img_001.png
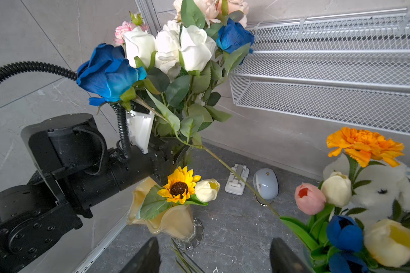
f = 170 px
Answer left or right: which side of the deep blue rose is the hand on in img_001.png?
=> right
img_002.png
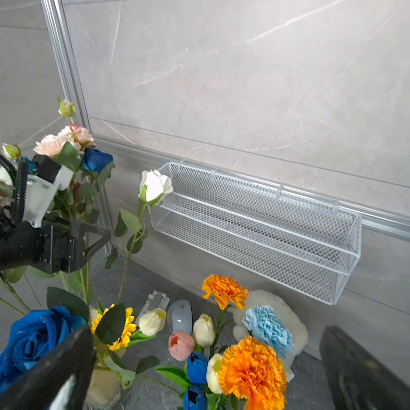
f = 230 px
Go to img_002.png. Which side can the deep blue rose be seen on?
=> left
